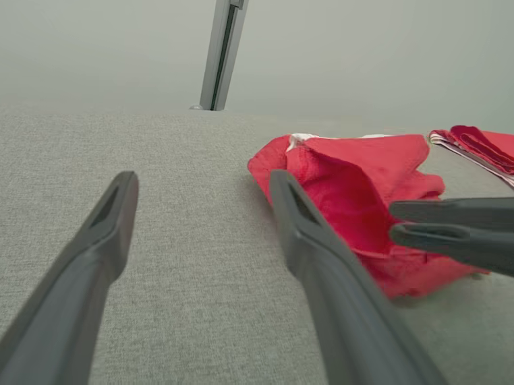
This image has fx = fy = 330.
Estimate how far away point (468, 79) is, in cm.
88.6
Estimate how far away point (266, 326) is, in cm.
19.9
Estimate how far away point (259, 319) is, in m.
0.201
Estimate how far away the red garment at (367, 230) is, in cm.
23.8
